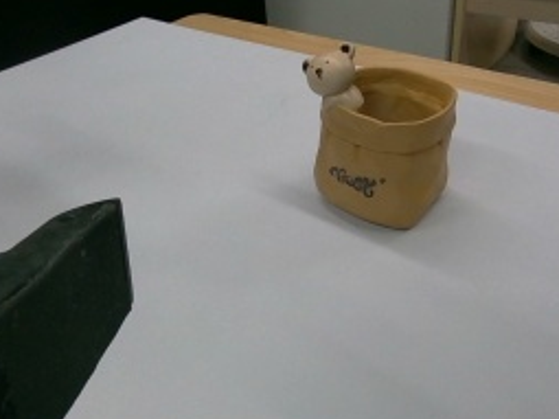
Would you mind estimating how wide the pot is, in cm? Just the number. 7.4
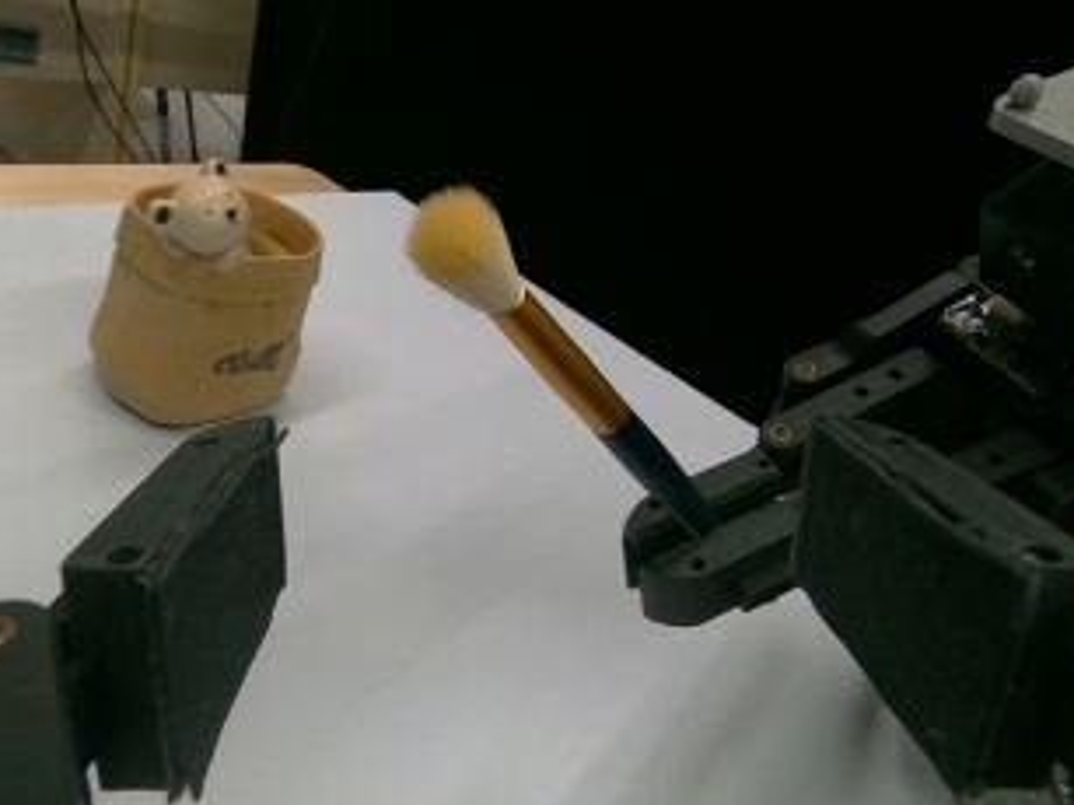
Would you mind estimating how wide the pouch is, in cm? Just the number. 7.4
